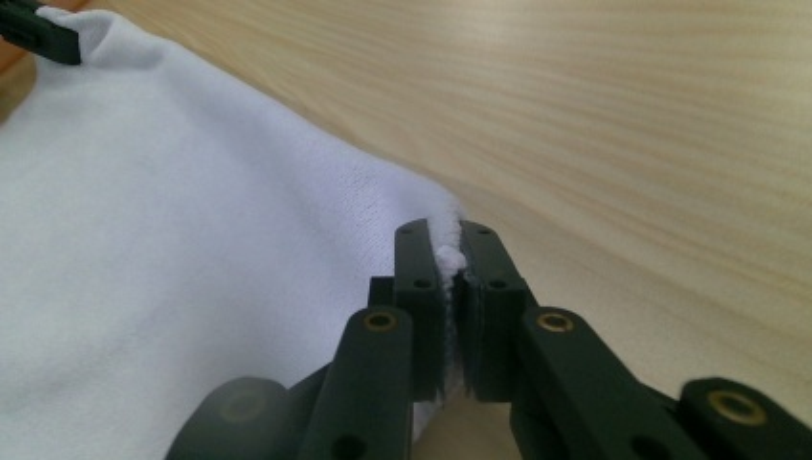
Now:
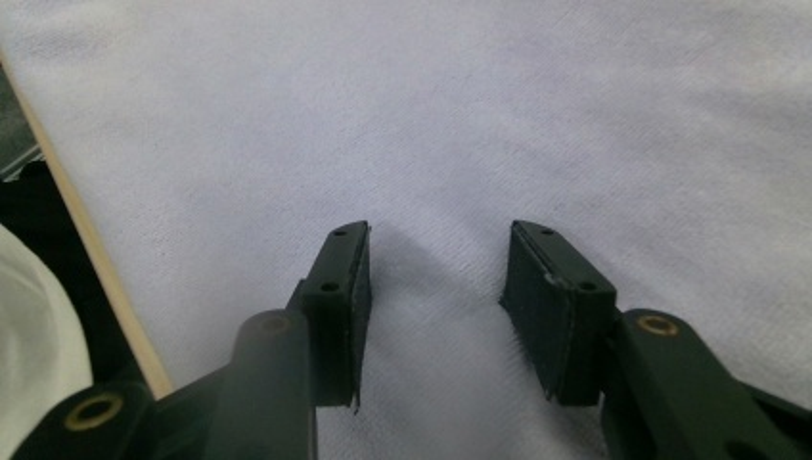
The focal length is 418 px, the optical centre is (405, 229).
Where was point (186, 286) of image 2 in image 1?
out of view
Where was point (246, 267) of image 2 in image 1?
out of view
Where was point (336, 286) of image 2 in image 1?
on the gripper
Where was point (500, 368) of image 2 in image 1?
out of view
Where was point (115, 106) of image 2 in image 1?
out of view
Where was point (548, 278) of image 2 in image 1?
on the gripper
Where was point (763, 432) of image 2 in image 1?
on the gripper
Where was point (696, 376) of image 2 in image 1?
on the gripper
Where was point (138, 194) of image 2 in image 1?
out of view
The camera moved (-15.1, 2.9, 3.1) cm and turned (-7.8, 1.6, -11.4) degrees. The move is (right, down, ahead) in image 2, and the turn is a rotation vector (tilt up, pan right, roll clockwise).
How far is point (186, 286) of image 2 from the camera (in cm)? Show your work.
Match in image 1: out of view, so can't triangulate
Estimated depth ≈ 13.8 cm
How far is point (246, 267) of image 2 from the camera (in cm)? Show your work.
Match in image 1: out of view, so can't triangulate
Estimated depth ≈ 13.8 cm
